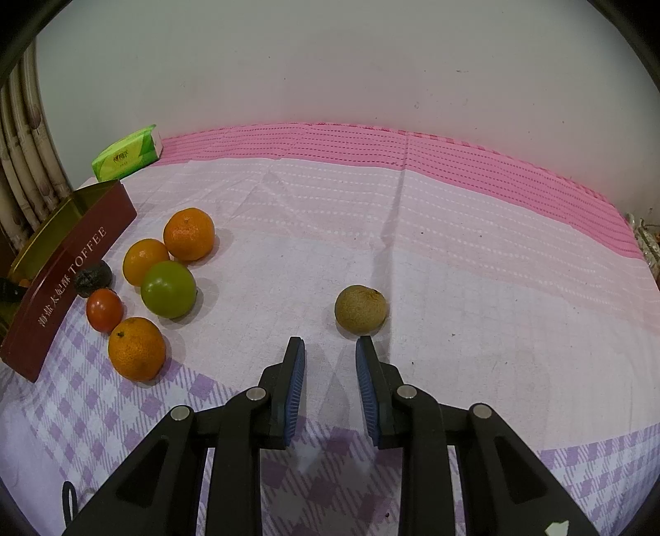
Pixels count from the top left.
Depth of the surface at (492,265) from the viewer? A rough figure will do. Depth: 16cm.
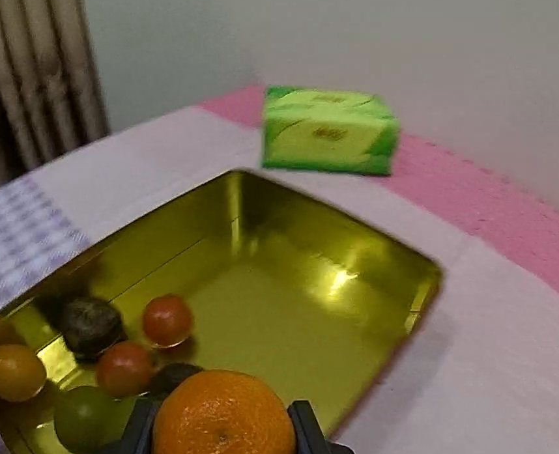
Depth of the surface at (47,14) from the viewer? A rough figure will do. Depth: 85cm.
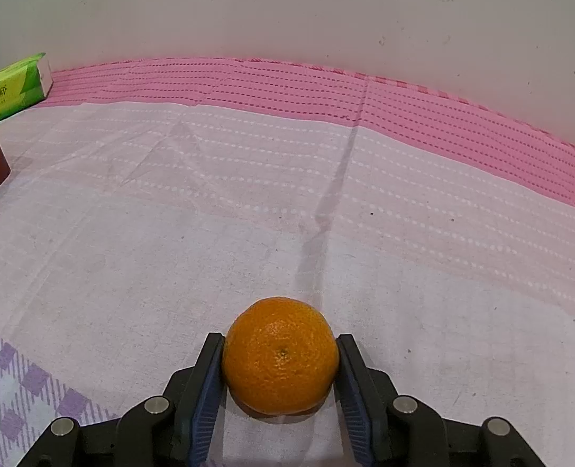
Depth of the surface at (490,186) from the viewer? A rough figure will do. Depth: 22cm.
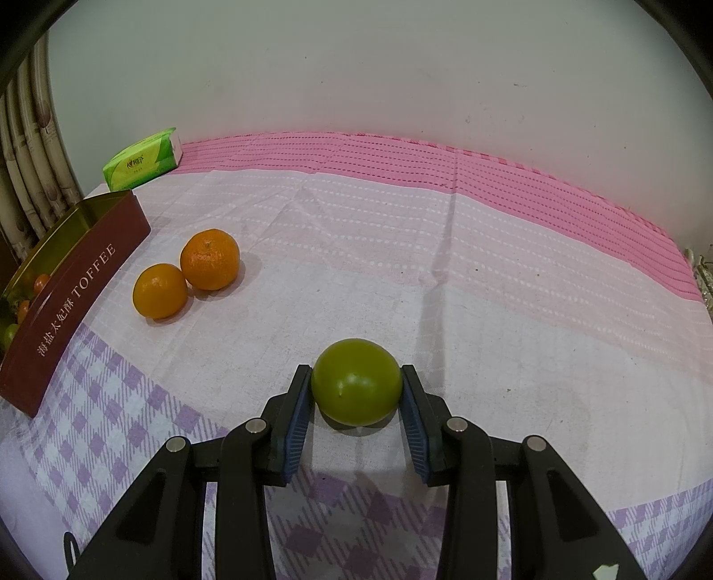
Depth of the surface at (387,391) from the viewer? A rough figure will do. Depth: 10cm.
